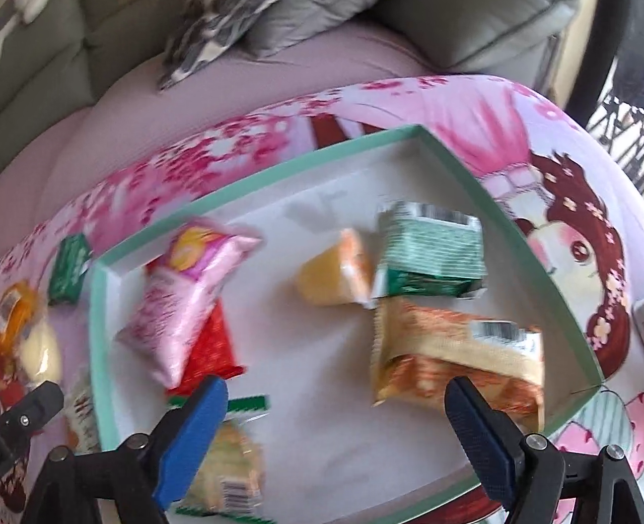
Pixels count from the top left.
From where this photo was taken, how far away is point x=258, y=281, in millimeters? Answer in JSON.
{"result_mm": 206}
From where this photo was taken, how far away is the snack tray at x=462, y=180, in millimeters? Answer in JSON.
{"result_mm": 204}
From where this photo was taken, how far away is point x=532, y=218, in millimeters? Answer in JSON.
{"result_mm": 199}
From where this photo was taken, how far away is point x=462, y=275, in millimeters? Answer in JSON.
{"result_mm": 159}
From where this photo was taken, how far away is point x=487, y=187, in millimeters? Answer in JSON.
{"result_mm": 221}
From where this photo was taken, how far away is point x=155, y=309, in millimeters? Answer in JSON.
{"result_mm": 152}
